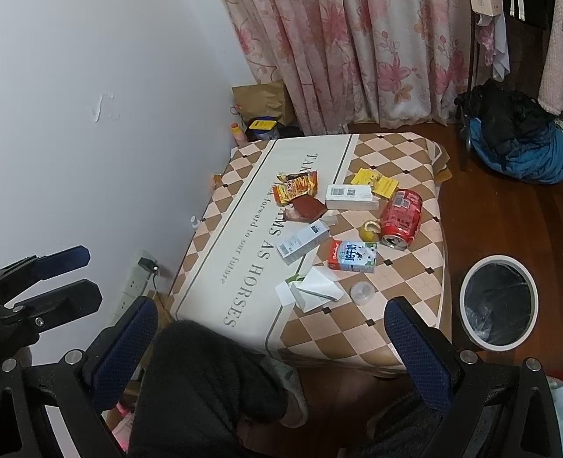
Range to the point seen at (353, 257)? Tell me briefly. Somewhere near 18.3 inches.
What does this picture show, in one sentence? A low table beside a wall holds small boxes, packets and a red can, with black gripper parts visible at the edges of the view.
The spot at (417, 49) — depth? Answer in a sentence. I'd say 34.7 inches.
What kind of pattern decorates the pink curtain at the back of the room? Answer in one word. Floral
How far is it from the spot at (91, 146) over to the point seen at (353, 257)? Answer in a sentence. It's about 31.4 inches.
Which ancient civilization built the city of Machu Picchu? The Inca civilization built Machu Picchu.
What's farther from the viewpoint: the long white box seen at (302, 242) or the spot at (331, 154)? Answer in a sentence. My answer is the spot at (331, 154).
